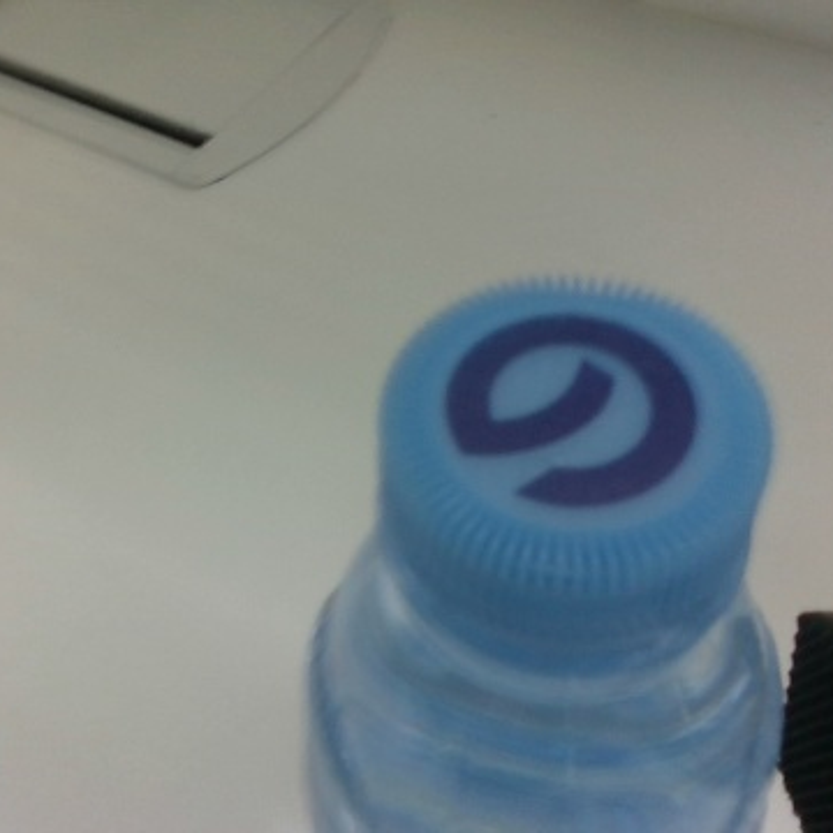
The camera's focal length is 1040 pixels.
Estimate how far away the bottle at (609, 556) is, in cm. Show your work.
True size ≈ 9.0 cm
Edges: (359, 556), (746, 556)
Apparent size = 746 - 359 = 387 px
Distance = focal length * true size / apparent size = 1040 * 9.0 / 387 = 24.2 cm
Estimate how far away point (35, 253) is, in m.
0.334
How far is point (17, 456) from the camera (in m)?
0.284
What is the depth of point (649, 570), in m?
0.242
